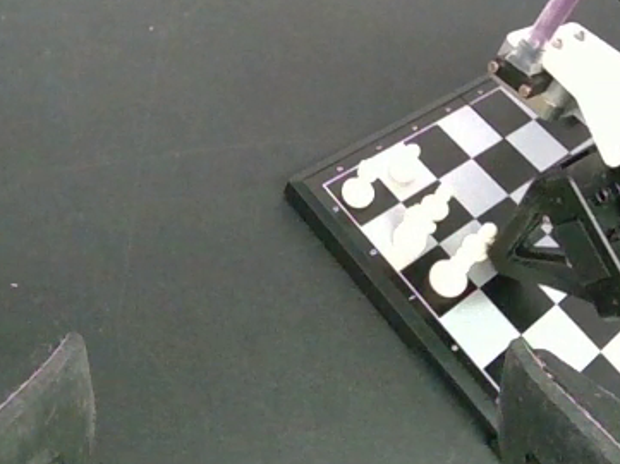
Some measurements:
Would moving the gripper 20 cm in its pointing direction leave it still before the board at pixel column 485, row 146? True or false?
true

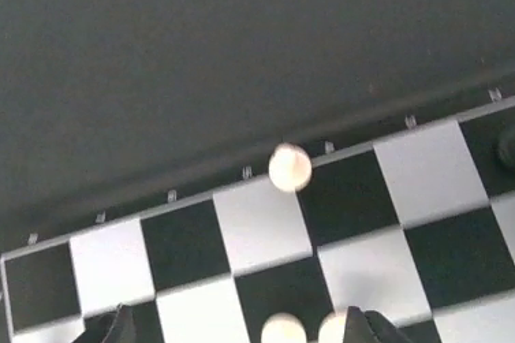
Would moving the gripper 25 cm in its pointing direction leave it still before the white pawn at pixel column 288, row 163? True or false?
false

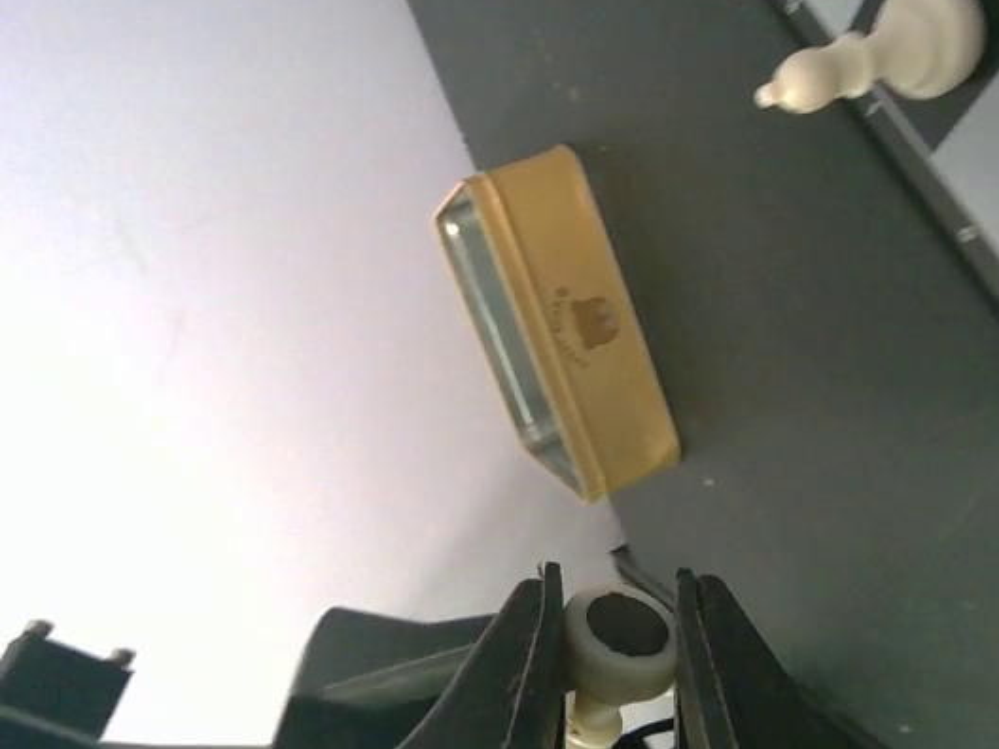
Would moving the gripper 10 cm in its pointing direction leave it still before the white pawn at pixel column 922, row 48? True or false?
false

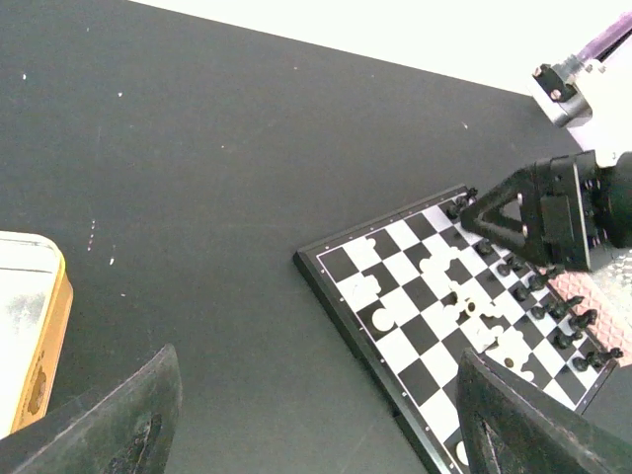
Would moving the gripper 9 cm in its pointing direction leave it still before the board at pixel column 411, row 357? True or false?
true

